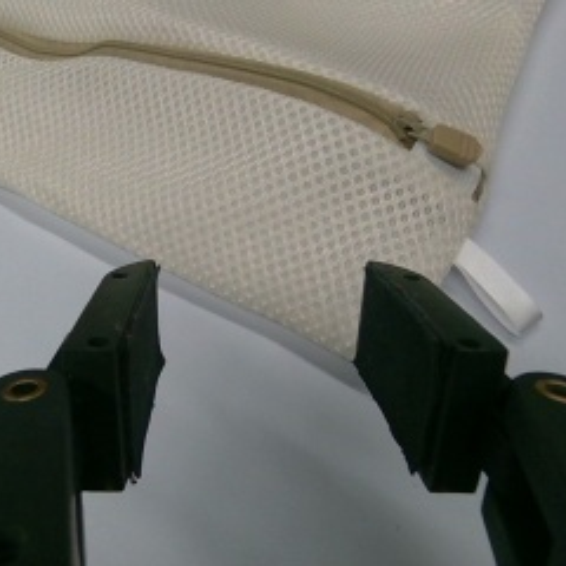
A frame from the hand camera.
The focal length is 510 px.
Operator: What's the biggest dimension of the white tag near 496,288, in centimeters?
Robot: 3.1 cm
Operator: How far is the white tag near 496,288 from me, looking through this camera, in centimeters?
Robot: 16.3 cm
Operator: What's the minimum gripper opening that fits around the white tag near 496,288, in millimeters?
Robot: 13 mm
